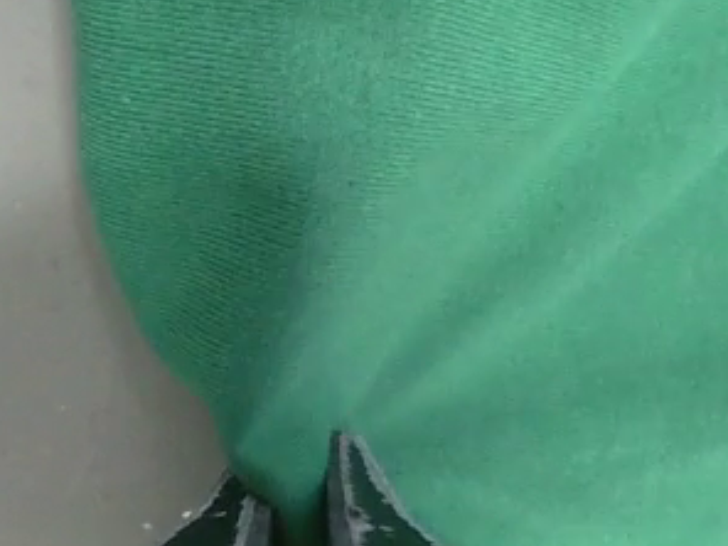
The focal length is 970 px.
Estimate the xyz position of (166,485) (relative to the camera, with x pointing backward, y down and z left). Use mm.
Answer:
(-138, 31, 29)

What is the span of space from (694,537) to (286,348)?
108mm

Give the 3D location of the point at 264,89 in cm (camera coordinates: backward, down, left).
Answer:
(-11.7, -2.2, 1.2)

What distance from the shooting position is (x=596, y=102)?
0.148 m

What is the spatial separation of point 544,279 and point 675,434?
0.164ft

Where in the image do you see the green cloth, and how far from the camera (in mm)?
(574,97), 143 mm

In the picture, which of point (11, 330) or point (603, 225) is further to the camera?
point (603, 225)

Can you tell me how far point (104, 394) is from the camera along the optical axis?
12.8cm

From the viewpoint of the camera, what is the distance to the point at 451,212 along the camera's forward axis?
13.7 centimetres

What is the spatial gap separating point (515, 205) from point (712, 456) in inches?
3.03

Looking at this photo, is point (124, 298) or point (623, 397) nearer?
point (124, 298)

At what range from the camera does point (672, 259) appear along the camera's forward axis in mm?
175

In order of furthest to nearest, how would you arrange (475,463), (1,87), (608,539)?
(608,539) → (475,463) → (1,87)

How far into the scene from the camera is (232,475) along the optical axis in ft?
0.403

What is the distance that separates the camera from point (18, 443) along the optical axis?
0.122 meters

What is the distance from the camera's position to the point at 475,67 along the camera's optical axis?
12.9 cm

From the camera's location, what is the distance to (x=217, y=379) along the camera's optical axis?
0.419ft
